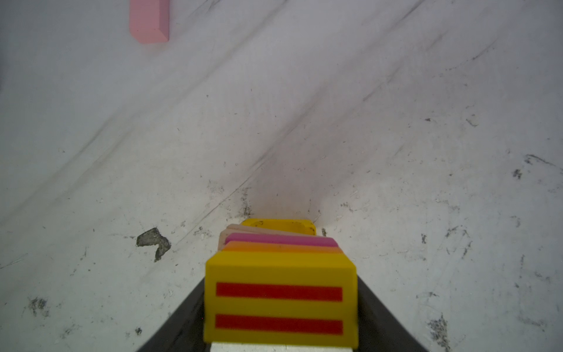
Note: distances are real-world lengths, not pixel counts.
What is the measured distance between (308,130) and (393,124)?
0.076 metres

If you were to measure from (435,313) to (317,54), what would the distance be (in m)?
0.234

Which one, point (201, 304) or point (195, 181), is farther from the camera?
point (195, 181)

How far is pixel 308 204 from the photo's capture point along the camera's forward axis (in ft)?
0.577

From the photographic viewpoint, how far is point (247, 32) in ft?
0.627

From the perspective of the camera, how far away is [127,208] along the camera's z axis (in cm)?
18.4

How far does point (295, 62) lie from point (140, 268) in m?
0.227

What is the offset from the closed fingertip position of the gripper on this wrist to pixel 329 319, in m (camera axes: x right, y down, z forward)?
(0.020, 0.001, -0.022)

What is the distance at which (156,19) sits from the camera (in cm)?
18.1

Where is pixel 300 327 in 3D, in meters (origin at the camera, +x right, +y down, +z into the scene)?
(0.008, 0.054, 0.072)

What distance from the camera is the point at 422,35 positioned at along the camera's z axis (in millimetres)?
182

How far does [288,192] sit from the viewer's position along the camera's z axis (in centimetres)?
17.8

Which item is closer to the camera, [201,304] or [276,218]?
[201,304]

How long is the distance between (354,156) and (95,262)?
0.833 ft

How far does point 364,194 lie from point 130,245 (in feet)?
0.709

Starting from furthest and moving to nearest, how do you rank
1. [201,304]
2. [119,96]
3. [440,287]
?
1. [119,96]
2. [440,287]
3. [201,304]

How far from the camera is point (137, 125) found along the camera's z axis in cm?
19.0

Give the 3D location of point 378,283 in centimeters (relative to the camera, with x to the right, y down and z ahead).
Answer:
(8.6, 9.0, 16.8)

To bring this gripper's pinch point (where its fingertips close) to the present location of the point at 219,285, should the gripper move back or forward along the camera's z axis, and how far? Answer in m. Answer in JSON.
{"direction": "back", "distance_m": 0.020}

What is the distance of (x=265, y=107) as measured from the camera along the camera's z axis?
0.185 metres

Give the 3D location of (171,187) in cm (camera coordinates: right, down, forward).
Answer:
(-9.9, 1.5, 18.3)

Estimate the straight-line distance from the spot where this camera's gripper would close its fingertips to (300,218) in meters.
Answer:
0.084

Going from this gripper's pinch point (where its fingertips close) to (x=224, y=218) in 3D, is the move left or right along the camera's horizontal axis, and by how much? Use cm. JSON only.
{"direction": "left", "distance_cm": 4.8}

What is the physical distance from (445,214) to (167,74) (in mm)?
281

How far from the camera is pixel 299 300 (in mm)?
73

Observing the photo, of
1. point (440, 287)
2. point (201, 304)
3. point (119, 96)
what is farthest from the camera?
point (119, 96)
